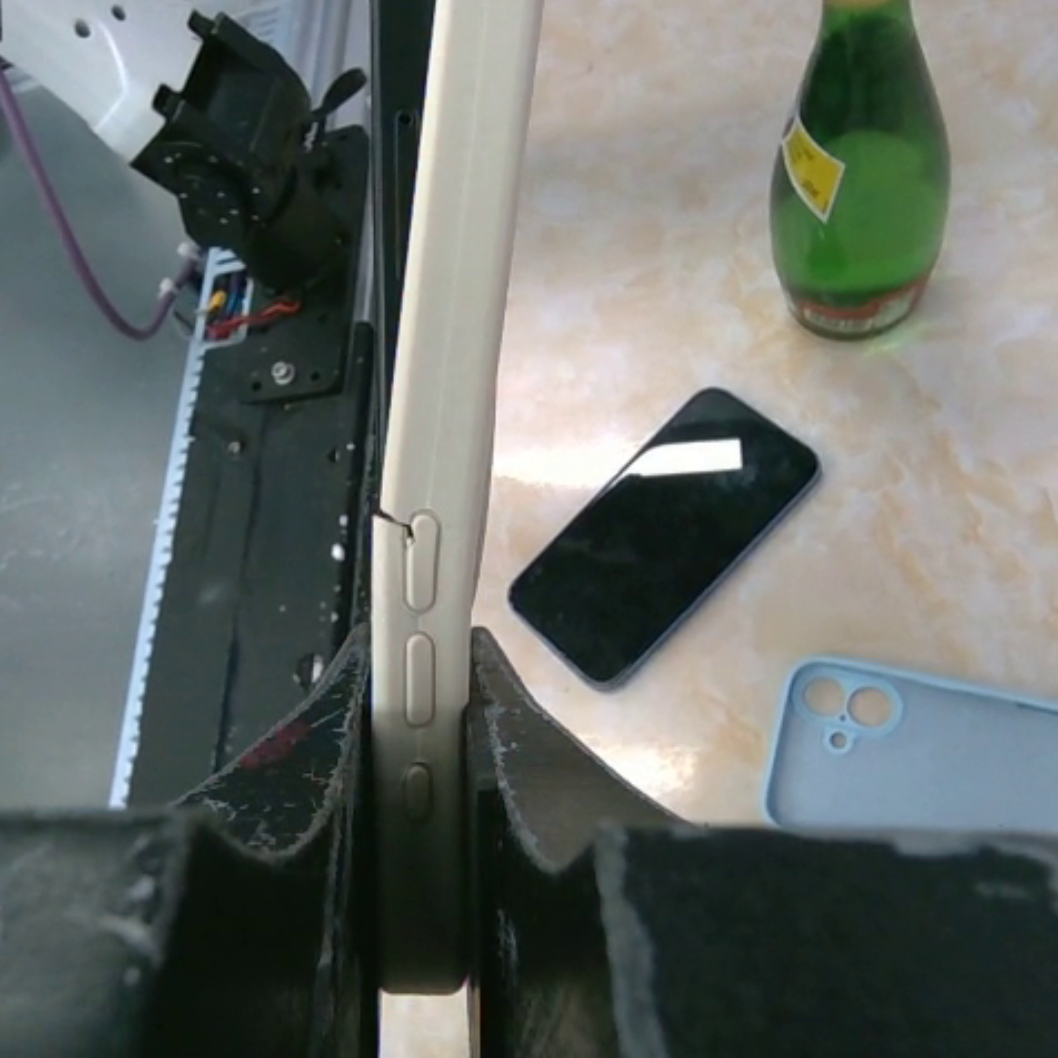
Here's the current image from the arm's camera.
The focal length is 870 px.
Not the length, the width: how wide is the bare black phone? [millimetres]
70
Can you tell me which is farther away, the bare black phone or the light blue case?
bare black phone
From end to end, how long is the bare black phone? [millimetres]
145
